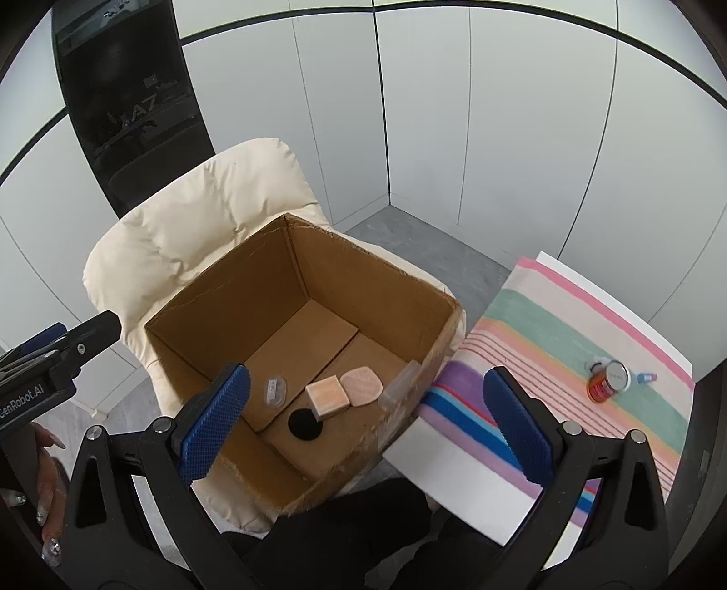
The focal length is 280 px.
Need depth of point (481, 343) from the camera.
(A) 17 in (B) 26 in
A
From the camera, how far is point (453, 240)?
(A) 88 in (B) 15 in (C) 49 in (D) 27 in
C
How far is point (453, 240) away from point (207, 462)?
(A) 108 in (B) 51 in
B
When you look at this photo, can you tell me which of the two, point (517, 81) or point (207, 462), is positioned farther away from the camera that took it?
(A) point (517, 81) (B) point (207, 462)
A
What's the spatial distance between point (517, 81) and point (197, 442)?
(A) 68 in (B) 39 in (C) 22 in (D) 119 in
B
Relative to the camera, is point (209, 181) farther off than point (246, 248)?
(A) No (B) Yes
B
